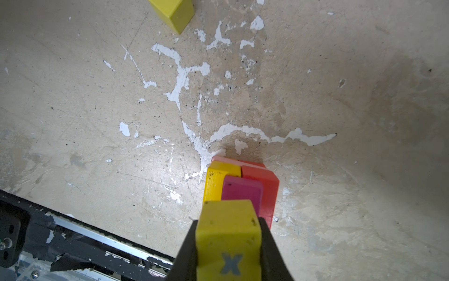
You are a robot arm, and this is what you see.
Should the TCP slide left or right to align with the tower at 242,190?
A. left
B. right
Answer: B
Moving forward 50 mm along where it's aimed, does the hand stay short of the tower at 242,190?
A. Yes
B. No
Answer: B
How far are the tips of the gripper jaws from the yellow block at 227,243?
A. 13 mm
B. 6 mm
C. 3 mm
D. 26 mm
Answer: D
